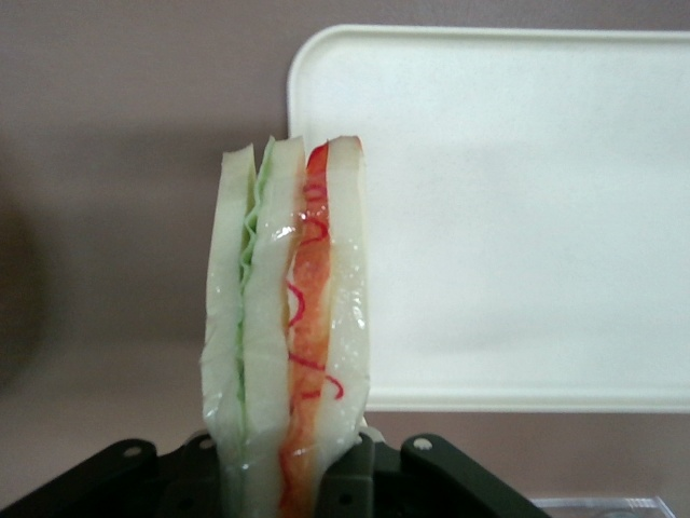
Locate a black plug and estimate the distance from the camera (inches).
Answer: Can't see any black plug
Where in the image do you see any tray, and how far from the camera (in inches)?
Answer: 518,216, 11.2 inches
